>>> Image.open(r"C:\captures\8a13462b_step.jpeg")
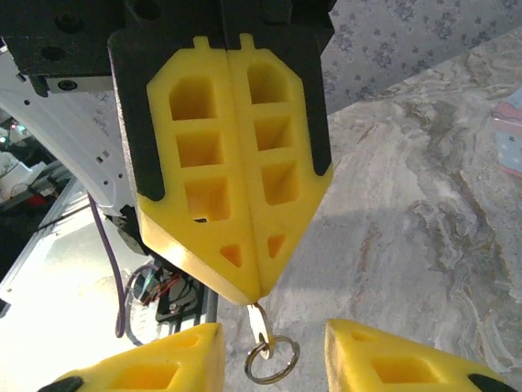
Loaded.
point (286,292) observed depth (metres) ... 0.421
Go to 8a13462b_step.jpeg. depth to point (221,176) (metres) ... 0.085
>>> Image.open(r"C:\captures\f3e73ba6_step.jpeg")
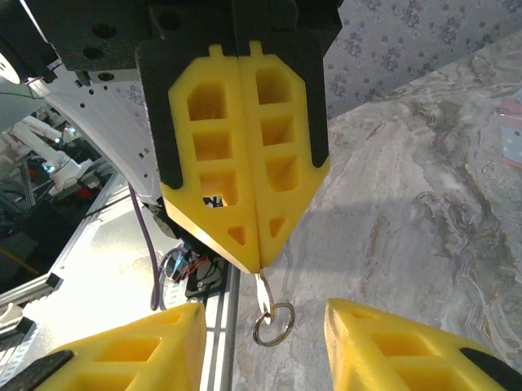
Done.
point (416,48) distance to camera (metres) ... 0.645
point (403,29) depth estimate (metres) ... 0.624
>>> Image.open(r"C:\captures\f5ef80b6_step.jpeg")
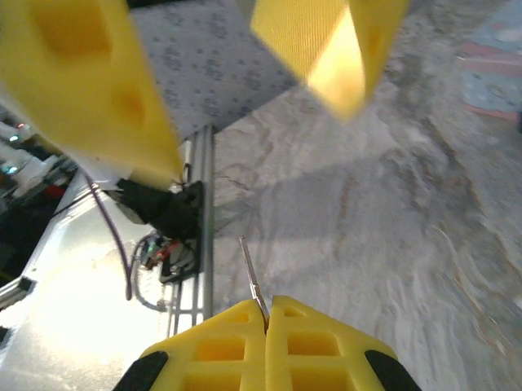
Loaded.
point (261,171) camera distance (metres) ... 0.520
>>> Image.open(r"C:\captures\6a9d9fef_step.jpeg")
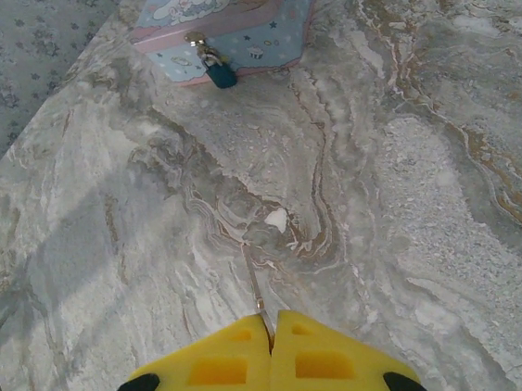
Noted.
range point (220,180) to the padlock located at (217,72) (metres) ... 0.121
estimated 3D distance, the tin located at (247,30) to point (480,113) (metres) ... 0.204
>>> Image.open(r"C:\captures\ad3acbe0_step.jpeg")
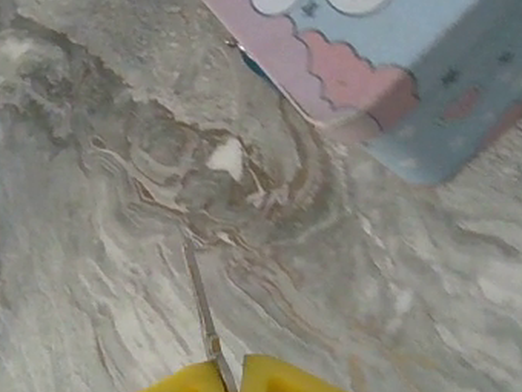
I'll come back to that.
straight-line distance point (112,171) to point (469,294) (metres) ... 0.193
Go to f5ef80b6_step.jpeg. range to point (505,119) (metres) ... 0.339
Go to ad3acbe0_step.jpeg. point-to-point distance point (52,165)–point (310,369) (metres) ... 0.205
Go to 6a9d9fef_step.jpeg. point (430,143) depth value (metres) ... 0.260
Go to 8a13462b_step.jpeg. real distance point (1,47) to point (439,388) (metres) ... 0.428
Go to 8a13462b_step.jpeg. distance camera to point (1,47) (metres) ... 0.341
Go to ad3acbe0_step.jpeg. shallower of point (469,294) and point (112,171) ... point (469,294)
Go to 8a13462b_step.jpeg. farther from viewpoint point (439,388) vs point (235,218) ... point (235,218)
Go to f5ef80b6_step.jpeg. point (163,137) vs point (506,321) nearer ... point (163,137)
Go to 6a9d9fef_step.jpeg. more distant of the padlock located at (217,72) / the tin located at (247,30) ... padlock
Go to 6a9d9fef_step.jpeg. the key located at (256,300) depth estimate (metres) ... 0.269
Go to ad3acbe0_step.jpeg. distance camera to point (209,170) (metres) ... 0.281
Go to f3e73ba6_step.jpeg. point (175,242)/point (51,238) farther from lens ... point (51,238)
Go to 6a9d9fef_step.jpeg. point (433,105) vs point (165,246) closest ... point (433,105)
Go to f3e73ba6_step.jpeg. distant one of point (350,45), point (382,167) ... point (350,45)
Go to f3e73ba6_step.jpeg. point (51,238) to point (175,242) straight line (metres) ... 2.880
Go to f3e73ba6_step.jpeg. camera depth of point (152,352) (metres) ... 0.072
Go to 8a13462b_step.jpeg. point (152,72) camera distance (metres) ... 0.081
